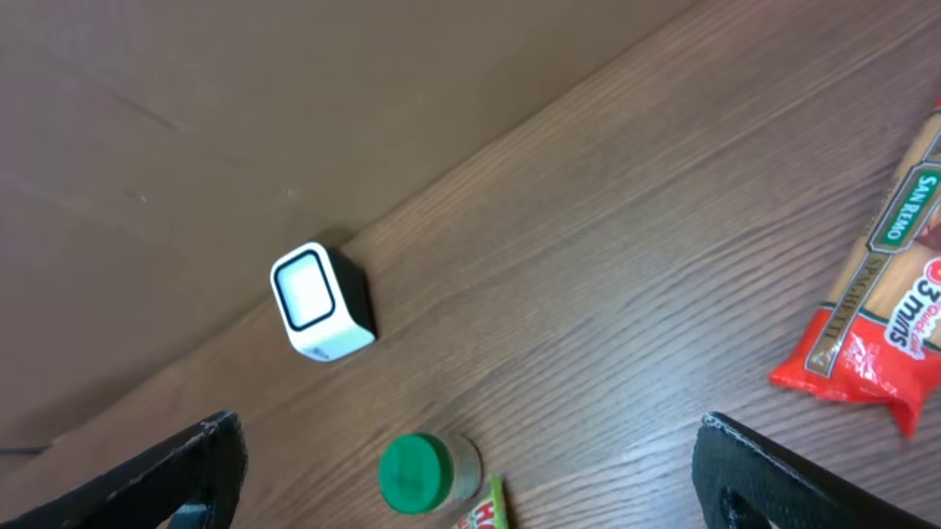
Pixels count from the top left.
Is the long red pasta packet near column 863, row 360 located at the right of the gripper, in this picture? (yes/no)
Yes
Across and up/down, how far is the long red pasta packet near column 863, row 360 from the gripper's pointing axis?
It's 27 cm to the right and 13 cm down.
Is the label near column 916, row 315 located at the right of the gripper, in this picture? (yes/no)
Yes
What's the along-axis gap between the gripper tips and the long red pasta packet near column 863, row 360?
The long red pasta packet near column 863, row 360: 20 cm.
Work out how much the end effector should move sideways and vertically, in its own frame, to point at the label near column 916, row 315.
To center the label near column 916, row 315 on the tool axis, the gripper moves 30 cm to the right and 9 cm down.
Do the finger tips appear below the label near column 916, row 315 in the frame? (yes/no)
Yes.
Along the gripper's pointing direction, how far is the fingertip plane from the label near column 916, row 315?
About 21 cm along the axis.
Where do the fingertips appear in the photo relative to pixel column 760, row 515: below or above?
In the photo, the fingertips are above pixel column 760, row 515.
